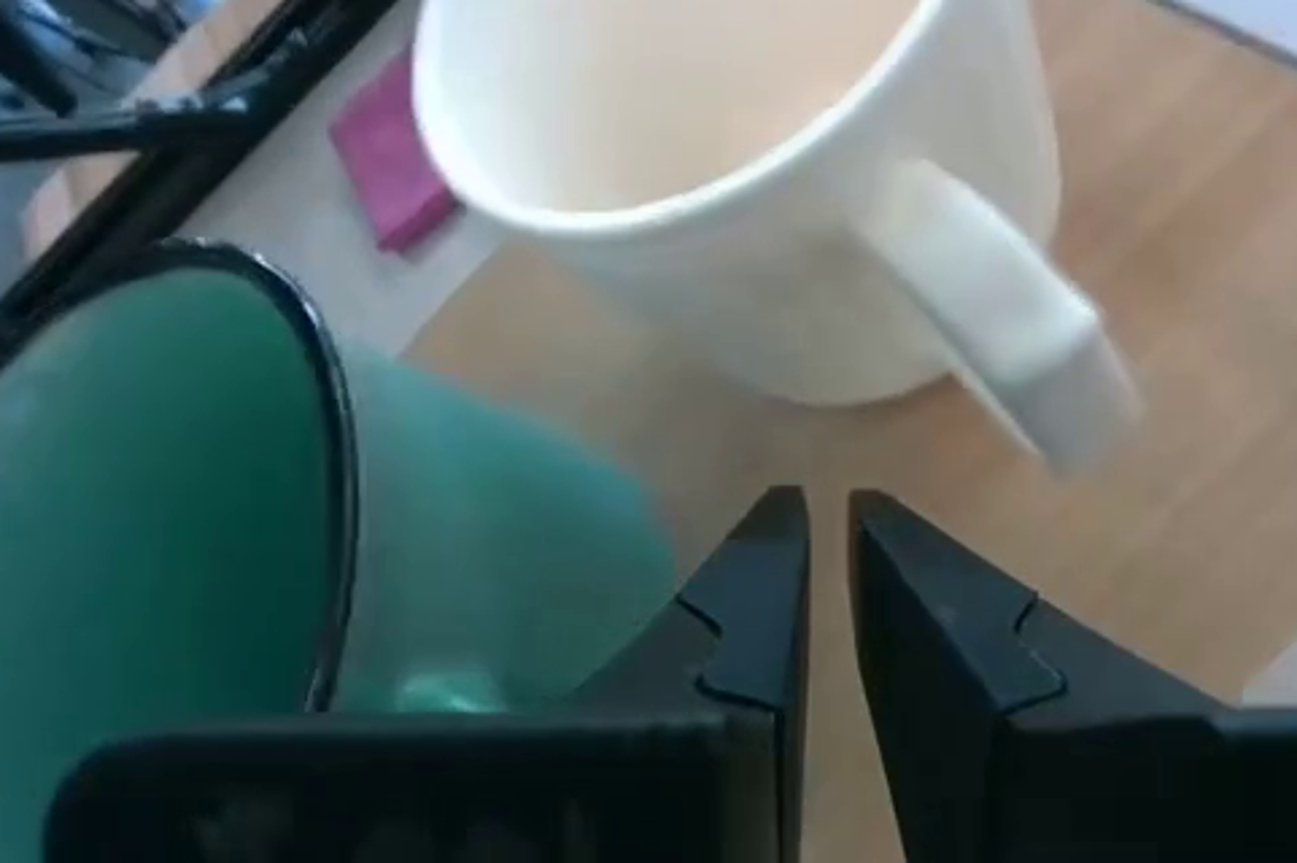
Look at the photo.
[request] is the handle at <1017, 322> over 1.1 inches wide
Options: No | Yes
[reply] No
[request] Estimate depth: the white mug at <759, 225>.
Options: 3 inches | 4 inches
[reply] 4 inches
